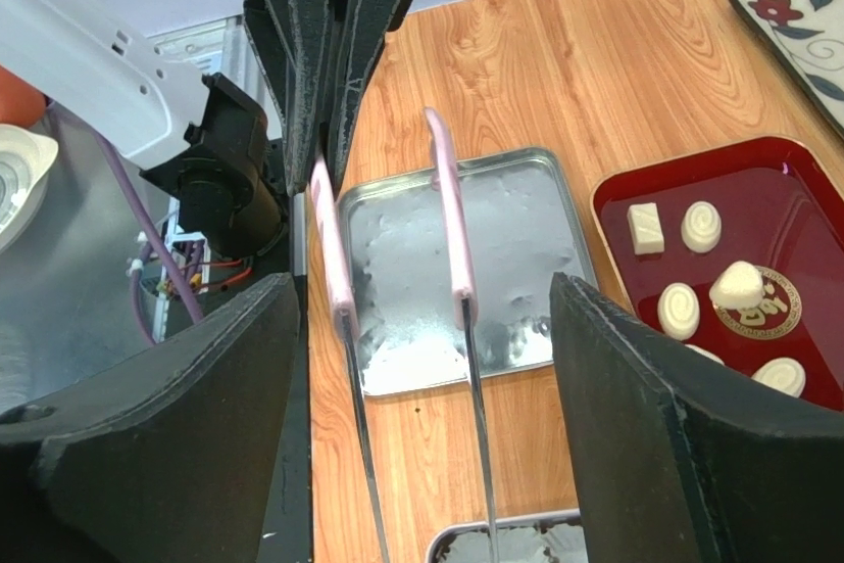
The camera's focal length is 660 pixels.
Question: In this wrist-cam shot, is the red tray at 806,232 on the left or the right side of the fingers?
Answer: Right.

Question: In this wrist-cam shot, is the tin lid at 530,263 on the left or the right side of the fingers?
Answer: Right.

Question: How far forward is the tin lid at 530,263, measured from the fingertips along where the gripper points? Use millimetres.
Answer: 205 mm.

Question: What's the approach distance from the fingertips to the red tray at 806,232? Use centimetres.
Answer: 20 cm.

